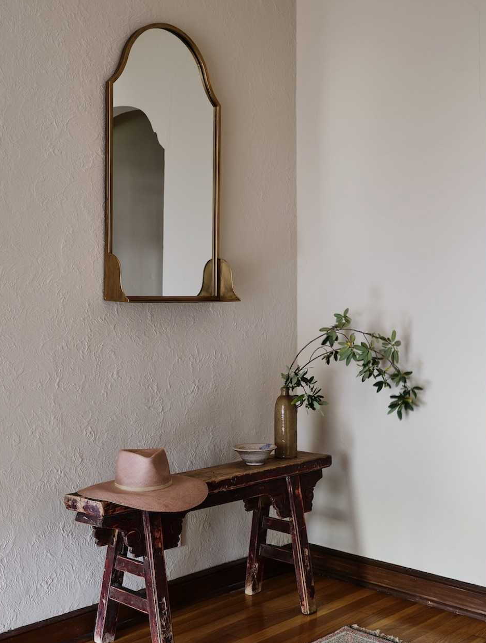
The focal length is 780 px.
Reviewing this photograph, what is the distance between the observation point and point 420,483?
3.39 meters

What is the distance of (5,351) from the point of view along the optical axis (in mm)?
2709

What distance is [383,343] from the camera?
348cm

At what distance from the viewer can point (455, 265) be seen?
3261mm

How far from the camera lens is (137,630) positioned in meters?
3.02

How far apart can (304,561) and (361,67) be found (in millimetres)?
2189

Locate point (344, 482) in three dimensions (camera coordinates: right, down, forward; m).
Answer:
(0.47, 0.75, 3.66)

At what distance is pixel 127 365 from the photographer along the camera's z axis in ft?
10.2

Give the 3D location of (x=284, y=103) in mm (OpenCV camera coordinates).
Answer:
(201, -1048, 3766)

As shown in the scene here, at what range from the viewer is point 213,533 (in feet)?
11.3

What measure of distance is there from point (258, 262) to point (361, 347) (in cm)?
64

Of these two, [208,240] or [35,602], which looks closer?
[35,602]

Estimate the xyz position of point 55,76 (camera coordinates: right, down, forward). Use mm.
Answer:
(-681, -893, 2839)

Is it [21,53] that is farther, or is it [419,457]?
[419,457]

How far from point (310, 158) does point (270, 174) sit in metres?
0.23

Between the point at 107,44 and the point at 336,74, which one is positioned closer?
the point at 107,44

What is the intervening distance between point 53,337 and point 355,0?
208 cm

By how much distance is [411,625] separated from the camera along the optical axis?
3.08 metres

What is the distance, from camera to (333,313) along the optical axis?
12.1 feet

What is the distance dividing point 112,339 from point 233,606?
4.06 feet

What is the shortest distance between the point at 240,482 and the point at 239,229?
1161 mm
